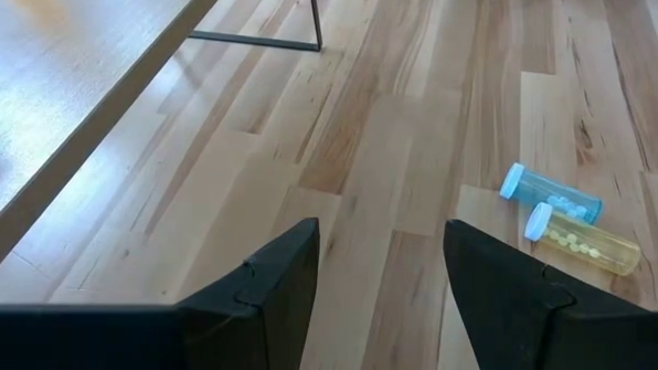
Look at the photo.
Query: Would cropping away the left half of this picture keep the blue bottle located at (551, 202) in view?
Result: yes
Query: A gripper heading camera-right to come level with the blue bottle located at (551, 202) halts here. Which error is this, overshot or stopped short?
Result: stopped short
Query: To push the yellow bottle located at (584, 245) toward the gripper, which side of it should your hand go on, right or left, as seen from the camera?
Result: right
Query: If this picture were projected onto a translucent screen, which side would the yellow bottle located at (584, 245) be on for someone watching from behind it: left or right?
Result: left
